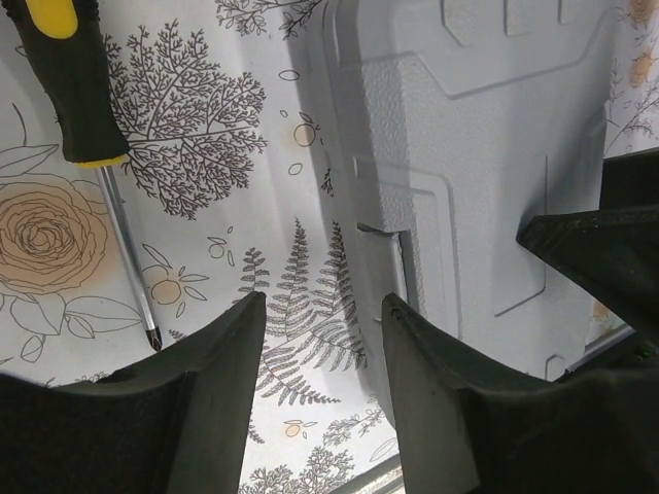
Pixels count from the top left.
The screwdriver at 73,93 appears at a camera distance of 4.3 in.
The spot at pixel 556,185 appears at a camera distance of 6.4 in.
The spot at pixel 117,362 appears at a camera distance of 6.0 in.
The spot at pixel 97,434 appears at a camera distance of 1.9 in.
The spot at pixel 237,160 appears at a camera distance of 5.9 in.
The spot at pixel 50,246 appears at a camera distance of 5.2 in.
